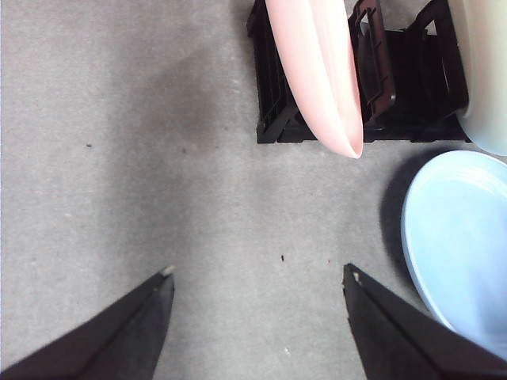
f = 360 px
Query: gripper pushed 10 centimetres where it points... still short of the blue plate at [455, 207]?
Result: yes
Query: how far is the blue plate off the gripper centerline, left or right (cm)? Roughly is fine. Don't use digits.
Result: nineteen centimetres right
